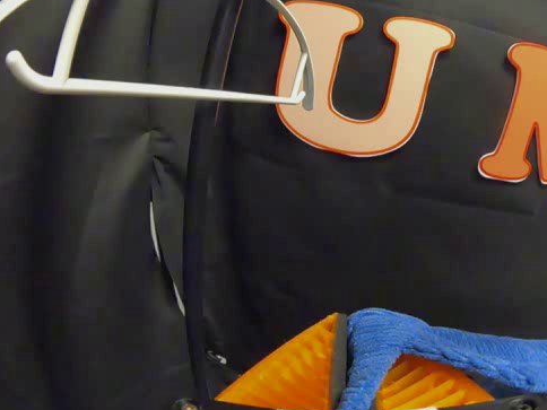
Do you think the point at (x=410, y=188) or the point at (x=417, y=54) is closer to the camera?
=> point at (x=417, y=54)
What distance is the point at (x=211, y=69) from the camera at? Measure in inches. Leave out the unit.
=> 9.5
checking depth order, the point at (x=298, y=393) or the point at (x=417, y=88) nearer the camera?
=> point at (x=298, y=393)
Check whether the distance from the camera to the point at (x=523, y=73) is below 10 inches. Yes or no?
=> No.
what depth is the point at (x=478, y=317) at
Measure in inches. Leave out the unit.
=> 27.2
